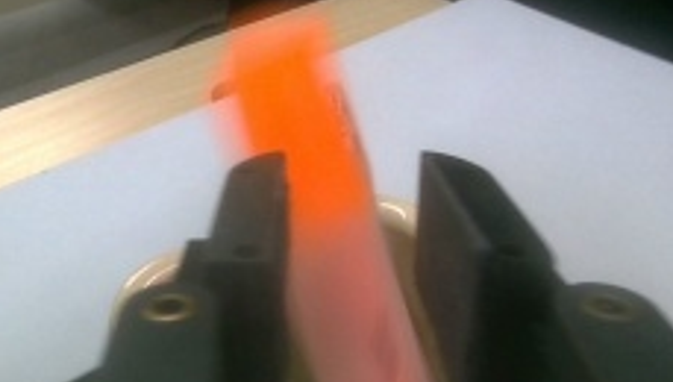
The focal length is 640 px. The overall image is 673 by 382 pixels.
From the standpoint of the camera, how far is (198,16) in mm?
1906

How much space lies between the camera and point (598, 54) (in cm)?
48.1

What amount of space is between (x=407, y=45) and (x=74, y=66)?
138.8 centimetres

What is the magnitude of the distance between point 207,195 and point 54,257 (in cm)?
7.8

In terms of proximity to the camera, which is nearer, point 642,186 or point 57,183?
point 57,183

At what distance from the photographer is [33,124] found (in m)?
0.385

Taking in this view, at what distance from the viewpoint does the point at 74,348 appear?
242mm

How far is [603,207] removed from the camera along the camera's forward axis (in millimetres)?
342

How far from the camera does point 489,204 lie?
9.0 centimetres

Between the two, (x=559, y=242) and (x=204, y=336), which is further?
(x=559, y=242)

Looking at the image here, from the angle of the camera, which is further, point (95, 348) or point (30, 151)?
point (30, 151)

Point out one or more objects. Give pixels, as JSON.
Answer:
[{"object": "marker", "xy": [324, 257]}]

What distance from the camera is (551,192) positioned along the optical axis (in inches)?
13.69

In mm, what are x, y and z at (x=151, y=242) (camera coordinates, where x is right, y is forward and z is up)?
(-85, 289, -24)

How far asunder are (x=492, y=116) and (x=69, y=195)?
0.251m

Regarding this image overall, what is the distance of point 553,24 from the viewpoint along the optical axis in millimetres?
515

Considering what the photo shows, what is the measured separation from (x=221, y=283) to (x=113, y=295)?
20.7 cm

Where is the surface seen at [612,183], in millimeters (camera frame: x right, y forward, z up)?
(150, 359, 4)
